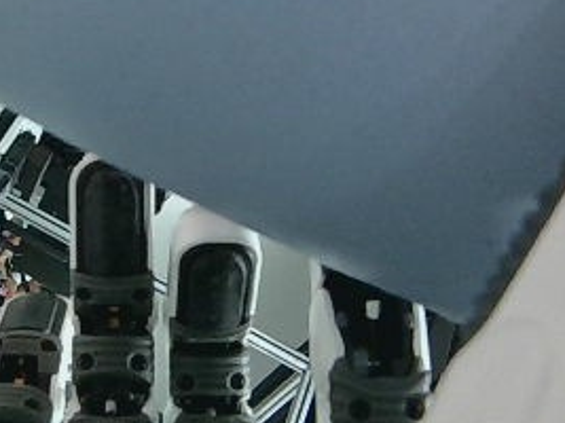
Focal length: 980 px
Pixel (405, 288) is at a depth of 13.0 centimetres.
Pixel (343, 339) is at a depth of 18.2 centimetres.
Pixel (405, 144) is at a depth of 11.3 centimetres.
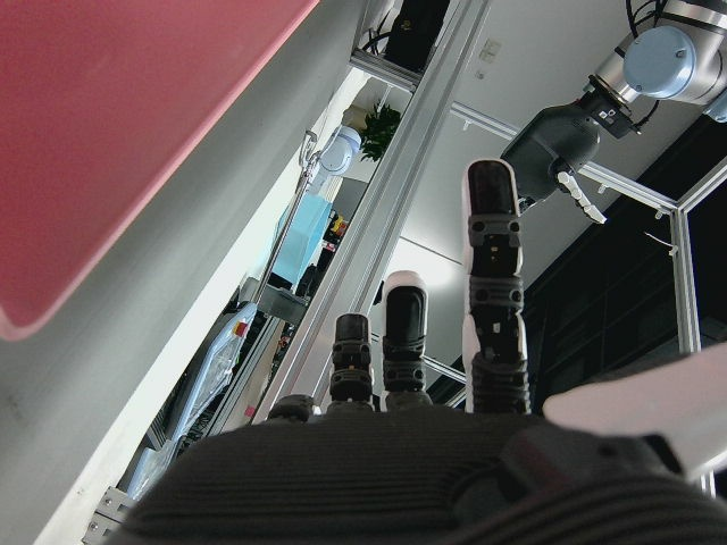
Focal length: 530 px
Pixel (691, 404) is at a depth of 8.0 centimetres.
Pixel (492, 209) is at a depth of 17.9 centimetres.
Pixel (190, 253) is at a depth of 61.0 centimetres.
